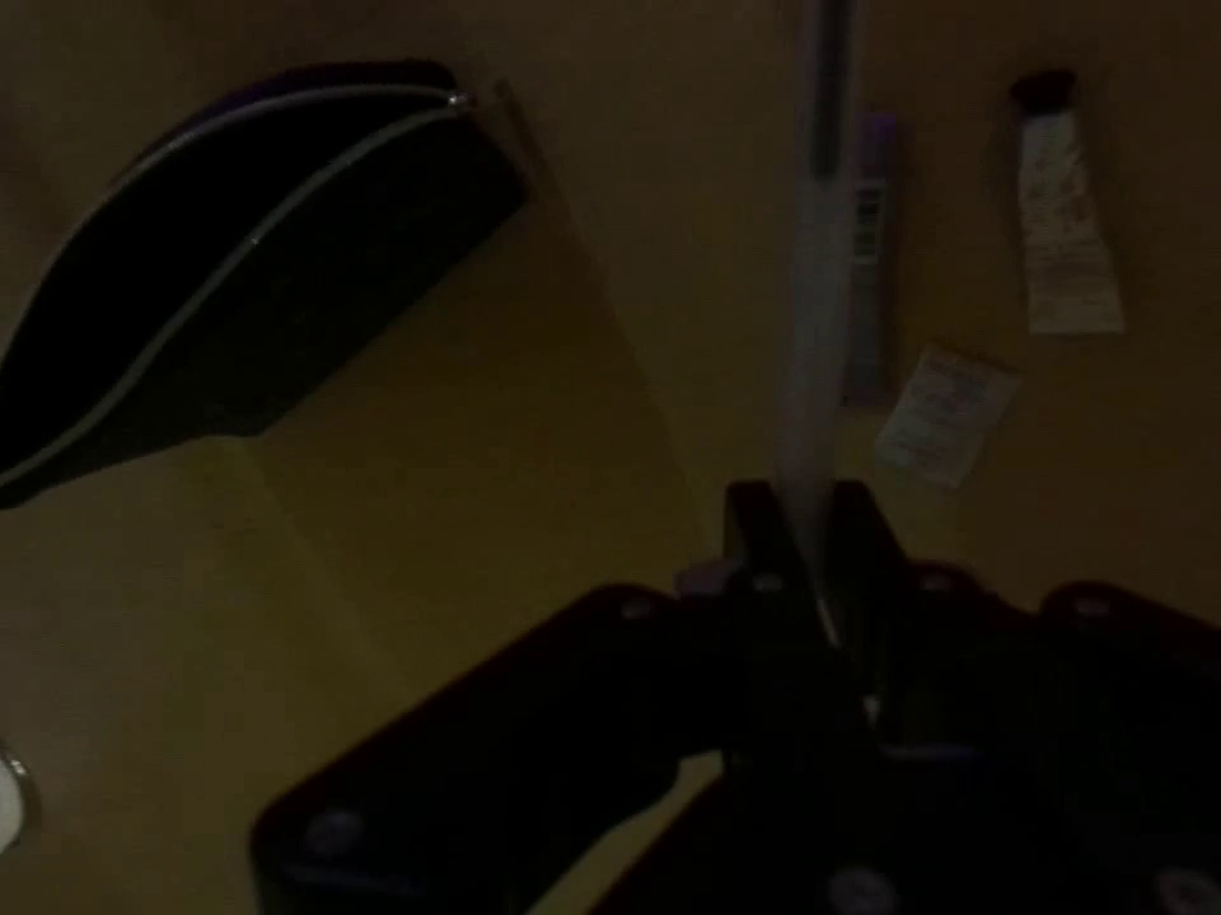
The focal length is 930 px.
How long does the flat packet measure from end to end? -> It's 0.048 m long.
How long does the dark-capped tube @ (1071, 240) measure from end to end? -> It's 0.081 m long.
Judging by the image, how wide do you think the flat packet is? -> The flat packet: about 0.033 m.
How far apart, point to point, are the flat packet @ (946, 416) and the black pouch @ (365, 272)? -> Just about 0.195 m.
